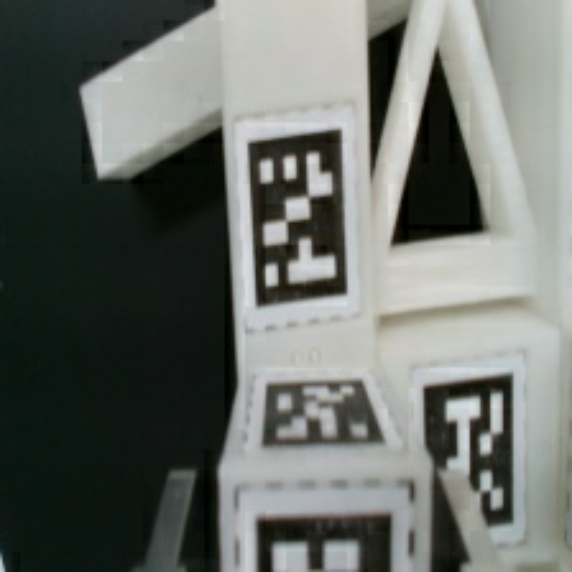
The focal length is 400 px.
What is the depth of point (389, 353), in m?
0.103
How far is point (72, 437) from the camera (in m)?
0.196
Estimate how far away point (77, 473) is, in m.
0.198
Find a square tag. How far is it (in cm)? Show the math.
Position in the image: (297, 172)
Edge pixels: (242, 219), (356, 214)
Size in pixels = √((356 - 242)² + (219 - 214)²) = 114 px
Real size ≈ 2.9 cm
Distance = focal length · real size / size in pixels = 400 · 2.9 / 114 = 10.2 cm
